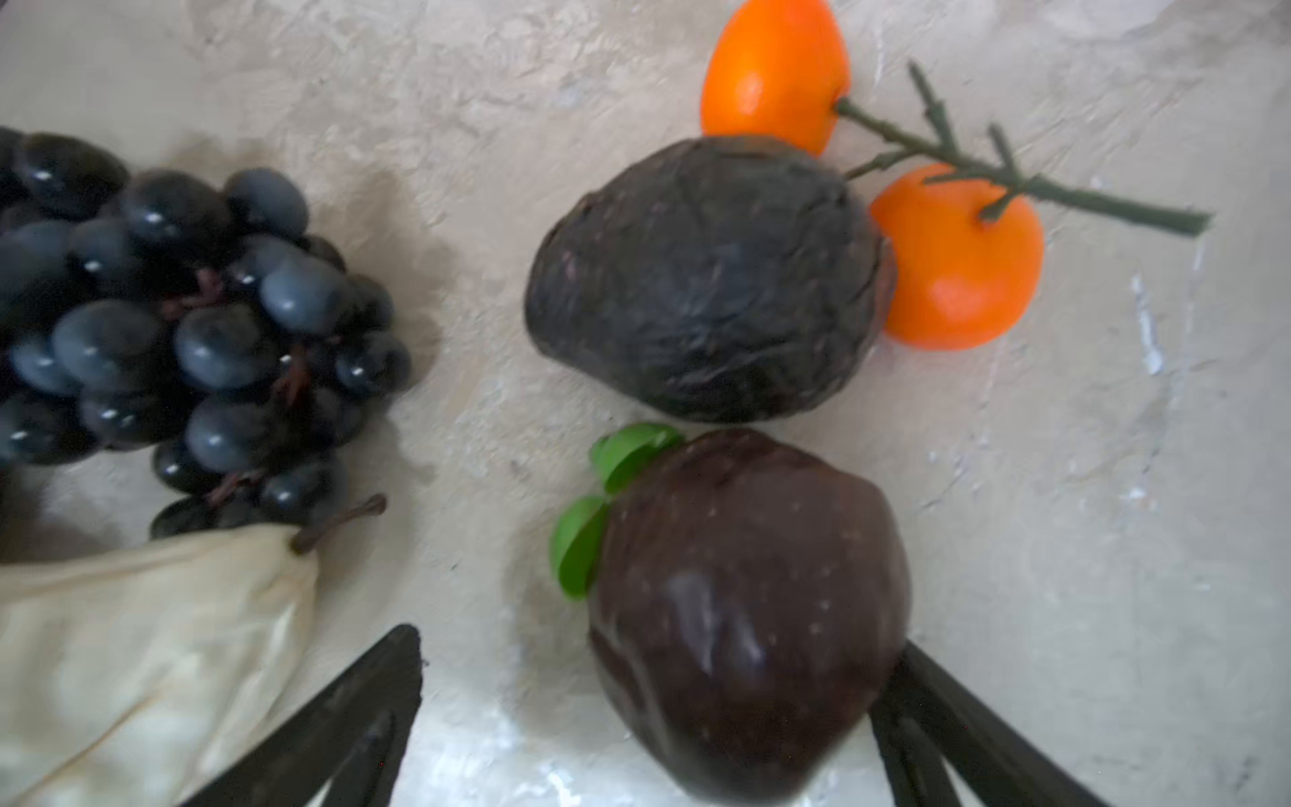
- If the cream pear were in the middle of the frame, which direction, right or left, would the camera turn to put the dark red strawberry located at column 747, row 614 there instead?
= right
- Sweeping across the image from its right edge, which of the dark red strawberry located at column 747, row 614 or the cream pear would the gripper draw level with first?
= the dark red strawberry
